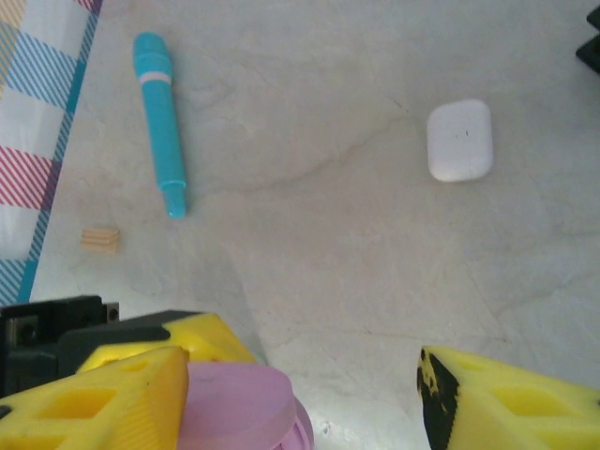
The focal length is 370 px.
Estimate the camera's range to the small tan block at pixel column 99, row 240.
47.8 cm
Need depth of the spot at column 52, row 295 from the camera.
53.6 cm
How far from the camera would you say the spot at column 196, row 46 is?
45.5 cm
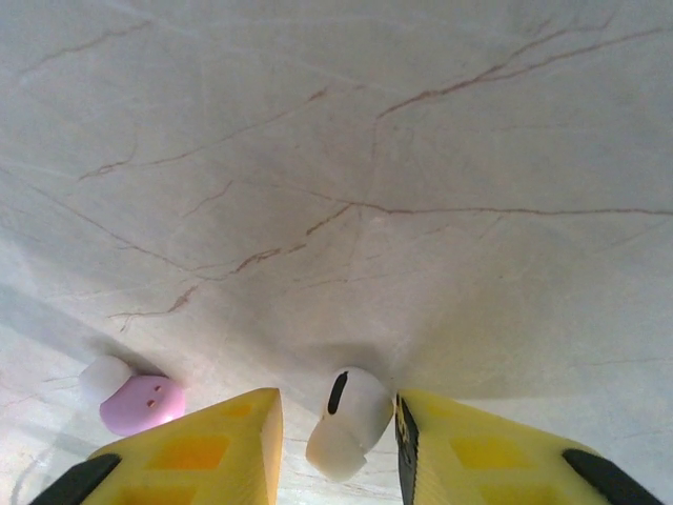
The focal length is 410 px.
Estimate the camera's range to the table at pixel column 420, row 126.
5.5 cm
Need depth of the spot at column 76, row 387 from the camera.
12.6 cm
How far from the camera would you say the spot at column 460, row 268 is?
6.9 cm
